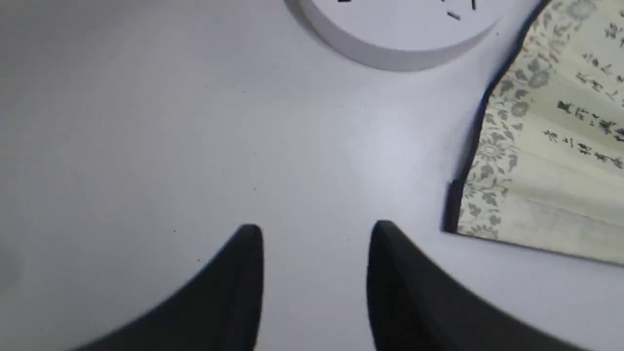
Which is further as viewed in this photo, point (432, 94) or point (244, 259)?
point (432, 94)

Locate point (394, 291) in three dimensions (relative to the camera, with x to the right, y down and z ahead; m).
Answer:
(0.016, 0.026, 0.081)

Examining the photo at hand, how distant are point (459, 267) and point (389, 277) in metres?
0.195

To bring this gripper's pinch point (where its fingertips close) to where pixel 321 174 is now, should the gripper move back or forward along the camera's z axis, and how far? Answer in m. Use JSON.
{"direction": "forward", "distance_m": 0.154}

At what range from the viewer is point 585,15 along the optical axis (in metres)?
0.277

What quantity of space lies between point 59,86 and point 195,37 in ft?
0.308

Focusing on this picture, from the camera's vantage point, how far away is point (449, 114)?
27.8cm

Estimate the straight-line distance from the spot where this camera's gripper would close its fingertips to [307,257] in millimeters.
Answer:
151

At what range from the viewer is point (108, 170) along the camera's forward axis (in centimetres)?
27.9

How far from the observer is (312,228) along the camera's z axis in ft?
0.888

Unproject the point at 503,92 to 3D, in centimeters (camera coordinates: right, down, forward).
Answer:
(12.3, -3.6, 27.6)

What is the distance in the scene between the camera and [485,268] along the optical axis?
0.869ft

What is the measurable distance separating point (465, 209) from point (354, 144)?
0.252ft

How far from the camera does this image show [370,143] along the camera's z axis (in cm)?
27.7

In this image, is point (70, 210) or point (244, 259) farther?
point (70, 210)

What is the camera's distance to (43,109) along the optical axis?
287mm

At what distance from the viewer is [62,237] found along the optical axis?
274 mm

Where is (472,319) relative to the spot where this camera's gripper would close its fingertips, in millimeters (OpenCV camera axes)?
(25, -2, -51)

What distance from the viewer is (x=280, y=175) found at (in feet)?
0.905

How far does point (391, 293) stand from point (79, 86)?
0.898 ft

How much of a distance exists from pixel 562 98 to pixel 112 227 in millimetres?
286

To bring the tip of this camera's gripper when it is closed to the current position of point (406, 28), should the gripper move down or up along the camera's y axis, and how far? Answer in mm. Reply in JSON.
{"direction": "up", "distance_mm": 100}

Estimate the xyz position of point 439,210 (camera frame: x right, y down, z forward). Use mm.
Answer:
(82, 37, 271)

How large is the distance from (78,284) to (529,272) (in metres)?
0.272
